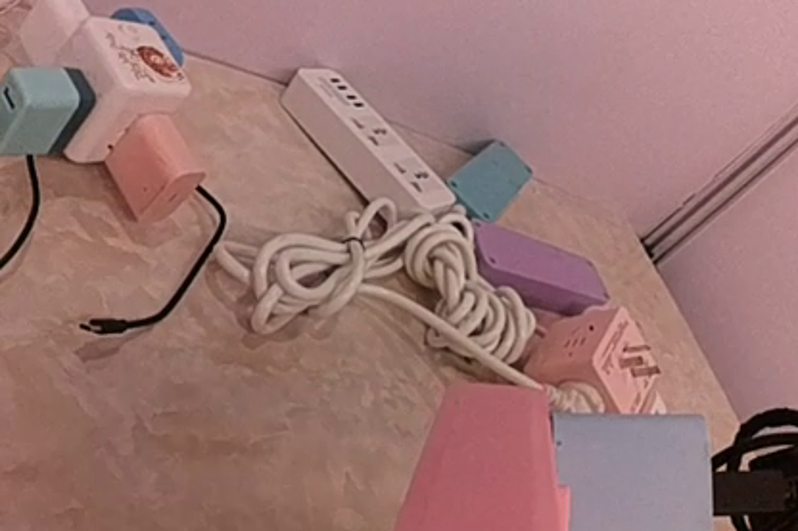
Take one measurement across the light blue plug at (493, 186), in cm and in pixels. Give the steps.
Actual size ≈ 5.2 cm
Edge pixels: (468, 161), (510, 203)
Size in the image = sqrt((510 - 468)^2 + (203 - 161)^2) = 59 px
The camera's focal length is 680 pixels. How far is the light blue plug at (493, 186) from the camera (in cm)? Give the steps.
Depth = focal length * actual size / size in the image = 680 * 5.2 / 59 = 59.9 cm
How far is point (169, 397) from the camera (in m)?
0.298
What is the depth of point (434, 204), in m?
0.476
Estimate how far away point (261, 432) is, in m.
0.320
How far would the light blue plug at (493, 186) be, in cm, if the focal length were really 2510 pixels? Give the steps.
Depth = focal length * actual size / size in the image = 2510 * 5.2 / 59 = 221.2 cm
